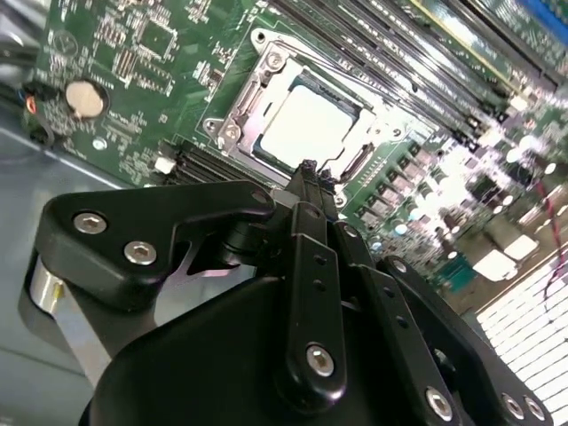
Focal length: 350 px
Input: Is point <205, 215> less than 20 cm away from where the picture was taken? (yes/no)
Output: Yes
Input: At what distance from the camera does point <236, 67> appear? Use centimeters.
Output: 19.0 cm
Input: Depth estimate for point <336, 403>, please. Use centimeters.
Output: 6.4 cm
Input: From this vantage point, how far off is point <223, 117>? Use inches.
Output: 8.0 in
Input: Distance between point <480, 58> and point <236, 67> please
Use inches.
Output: 5.1 in
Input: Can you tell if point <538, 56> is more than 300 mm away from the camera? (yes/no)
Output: No
